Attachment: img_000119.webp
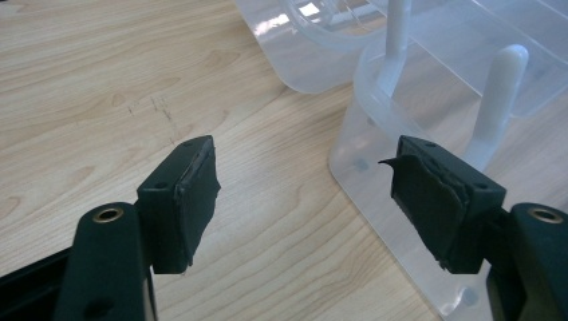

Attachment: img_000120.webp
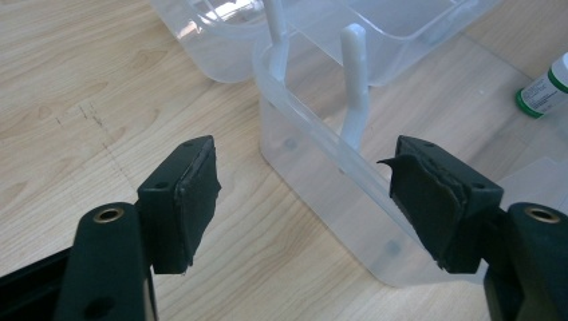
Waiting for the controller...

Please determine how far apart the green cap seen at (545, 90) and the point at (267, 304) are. 12.9 in
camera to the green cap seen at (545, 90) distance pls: 11.1 in
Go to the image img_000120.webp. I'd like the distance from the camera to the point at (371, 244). 8.1 in
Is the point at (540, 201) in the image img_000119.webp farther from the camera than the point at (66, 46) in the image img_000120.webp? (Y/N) N
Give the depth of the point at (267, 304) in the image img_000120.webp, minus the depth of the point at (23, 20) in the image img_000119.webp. -3.7 in
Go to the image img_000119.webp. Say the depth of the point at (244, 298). 7.5 in
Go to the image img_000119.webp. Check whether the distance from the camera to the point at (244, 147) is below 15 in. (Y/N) Y
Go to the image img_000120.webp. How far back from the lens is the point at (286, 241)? 8.8 in
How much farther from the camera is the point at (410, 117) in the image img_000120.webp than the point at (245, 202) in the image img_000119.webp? 2.7 in
